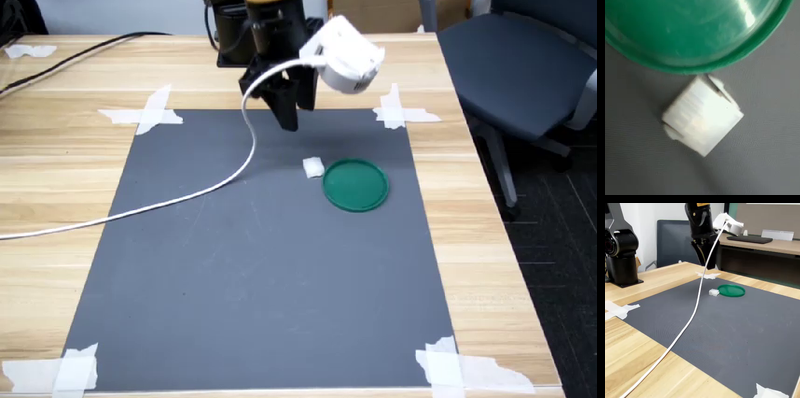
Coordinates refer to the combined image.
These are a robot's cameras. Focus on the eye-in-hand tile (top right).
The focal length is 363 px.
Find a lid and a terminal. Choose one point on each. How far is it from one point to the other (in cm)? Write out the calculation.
Lid: pixel (681, 29), depth ≈ 14.4 cm
Terminal: pixel (703, 116), depth ≈ 15.1 cm
Gap in the image plane ≈ 3.5 cm
Depth gap = 15.1 - 14.4 = 0.7 cm
Total distance = sqrt(gap in the image plane^2 + depth gap^2) = sqrt(3.5^2 + 0.7^2) = 3.6 cm
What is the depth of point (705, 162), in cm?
16.7
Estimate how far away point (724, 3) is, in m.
0.142
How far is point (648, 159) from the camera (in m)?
0.165
